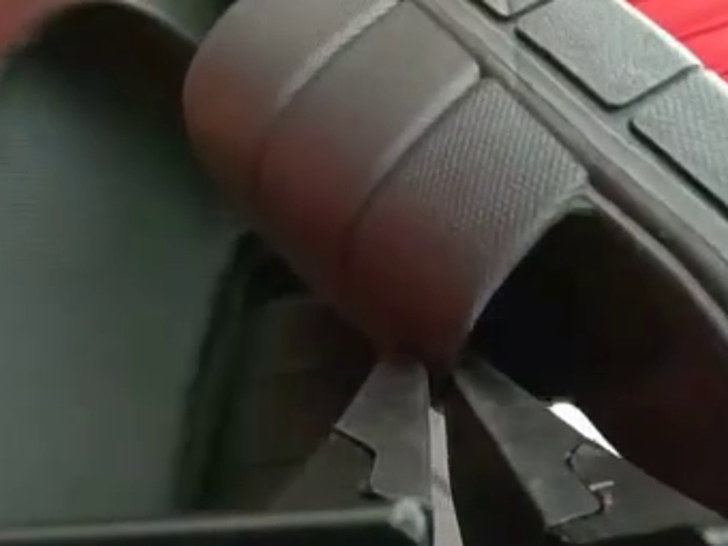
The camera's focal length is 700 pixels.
* **z offset the spot at pixel 50,56 from the spot at pixel 564,476:** 0.108 m.
* **lens-to-spot at pixel 525,412 distance:** 0.081 m.
* **the spot at pixel 570,459 camera distance:** 0.069 m.
* **the spot at pixel 504,512 depth value:** 0.073 m.
* **the spot at pixel 133,202 depth from viewpoint:** 0.188 m.
* **the spot at pixel 61,268 distance to camera:** 0.170 m.
